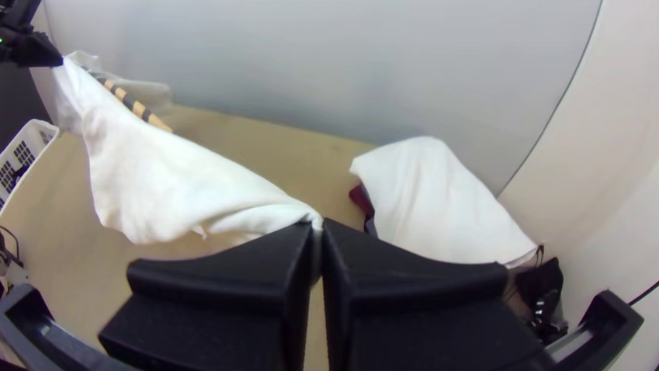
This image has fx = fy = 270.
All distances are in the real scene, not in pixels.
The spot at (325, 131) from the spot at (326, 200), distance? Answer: approximately 27.0 cm
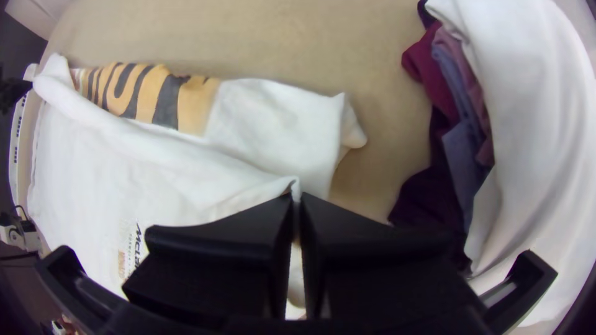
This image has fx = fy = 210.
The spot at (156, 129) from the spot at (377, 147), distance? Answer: approximately 18.0 cm
